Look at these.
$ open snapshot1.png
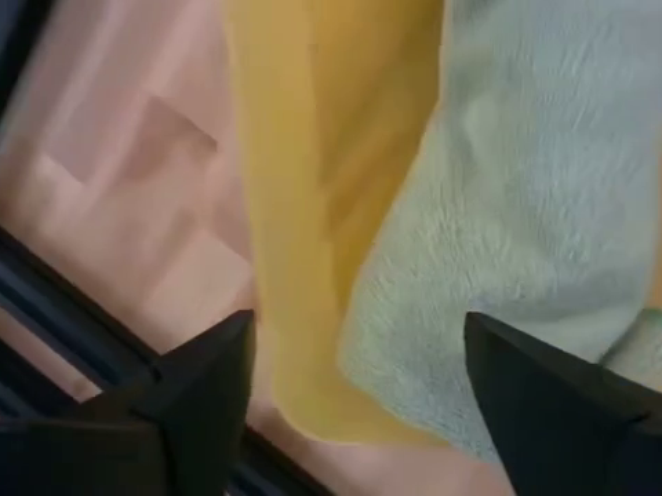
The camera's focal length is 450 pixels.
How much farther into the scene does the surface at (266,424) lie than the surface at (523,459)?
12.7 cm

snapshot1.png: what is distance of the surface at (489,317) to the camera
10.1 cm

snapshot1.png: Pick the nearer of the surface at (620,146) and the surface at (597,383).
The surface at (597,383)

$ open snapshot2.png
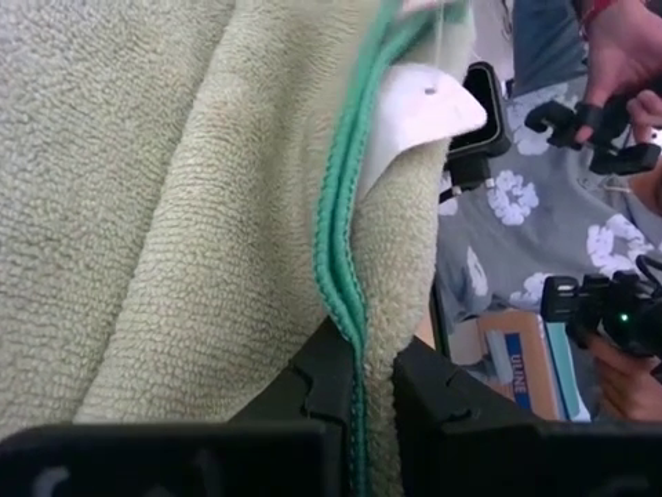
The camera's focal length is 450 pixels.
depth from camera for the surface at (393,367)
7.8 cm

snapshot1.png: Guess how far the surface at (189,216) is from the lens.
19.8 cm

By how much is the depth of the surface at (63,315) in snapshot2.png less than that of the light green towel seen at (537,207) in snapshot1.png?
2.7 cm

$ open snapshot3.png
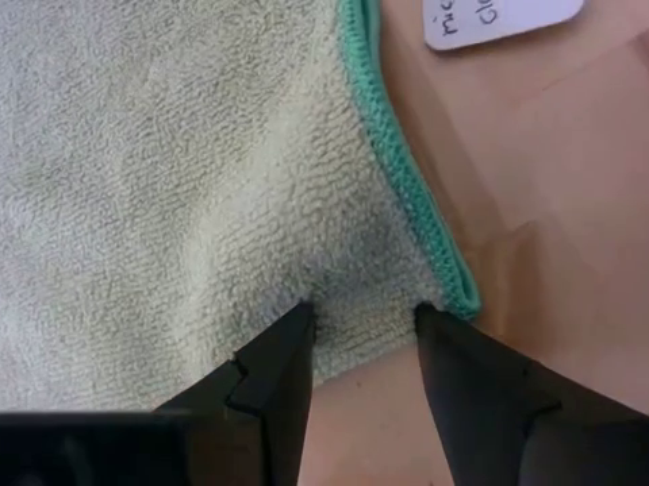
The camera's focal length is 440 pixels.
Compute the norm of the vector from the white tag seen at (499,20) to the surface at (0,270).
19.3 cm

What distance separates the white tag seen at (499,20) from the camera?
11.1 cm

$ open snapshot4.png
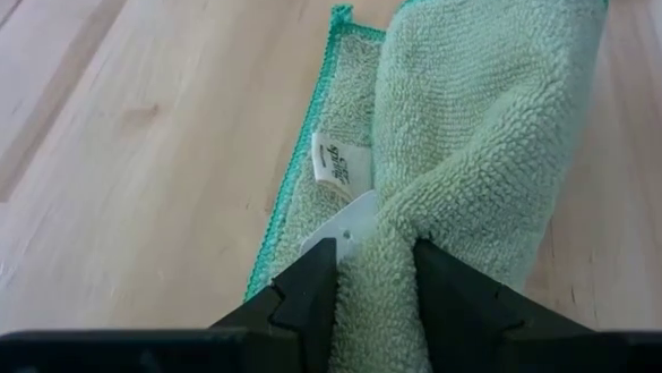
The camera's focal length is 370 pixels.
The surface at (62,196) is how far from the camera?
15.0 cm

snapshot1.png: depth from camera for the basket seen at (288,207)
18.3 cm

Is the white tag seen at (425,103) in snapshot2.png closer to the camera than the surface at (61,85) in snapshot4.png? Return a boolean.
True

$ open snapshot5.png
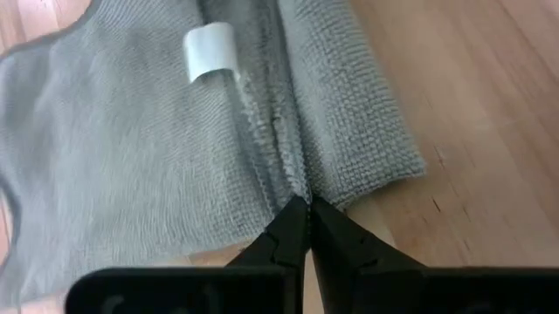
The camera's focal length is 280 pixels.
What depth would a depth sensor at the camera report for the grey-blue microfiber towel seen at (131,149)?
14.5 cm

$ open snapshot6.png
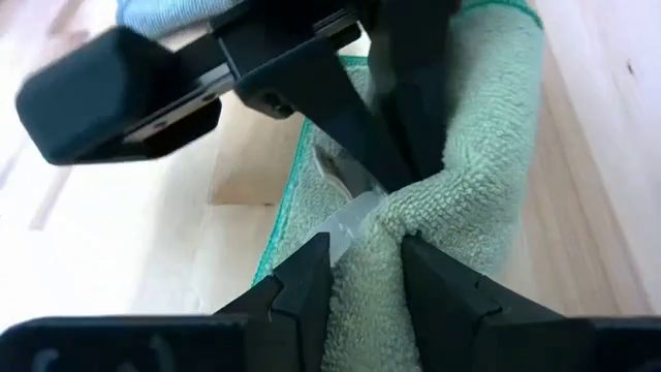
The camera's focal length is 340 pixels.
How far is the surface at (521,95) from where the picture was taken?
11.3 cm

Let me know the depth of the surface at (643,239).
12.1 cm

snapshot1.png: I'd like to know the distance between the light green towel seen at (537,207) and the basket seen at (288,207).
9.6 cm

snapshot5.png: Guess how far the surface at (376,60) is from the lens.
10.3 cm

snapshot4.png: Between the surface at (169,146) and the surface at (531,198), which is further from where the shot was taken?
The surface at (169,146)

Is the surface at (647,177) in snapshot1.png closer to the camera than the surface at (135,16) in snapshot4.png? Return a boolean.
True

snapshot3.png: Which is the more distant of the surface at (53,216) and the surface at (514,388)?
The surface at (53,216)

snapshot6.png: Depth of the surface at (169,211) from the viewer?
14.5 cm

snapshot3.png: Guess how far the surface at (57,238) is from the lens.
16.0 cm

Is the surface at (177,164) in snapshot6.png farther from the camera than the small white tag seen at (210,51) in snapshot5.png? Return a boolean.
True

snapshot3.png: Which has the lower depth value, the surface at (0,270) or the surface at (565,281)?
The surface at (565,281)

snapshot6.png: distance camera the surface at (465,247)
11.0 cm

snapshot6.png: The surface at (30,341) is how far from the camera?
3.5 cm

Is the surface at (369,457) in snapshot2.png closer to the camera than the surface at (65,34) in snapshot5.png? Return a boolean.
True

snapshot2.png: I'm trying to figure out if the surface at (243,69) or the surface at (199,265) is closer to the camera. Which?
The surface at (199,265)

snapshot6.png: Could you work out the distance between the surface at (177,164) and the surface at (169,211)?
2.3 cm

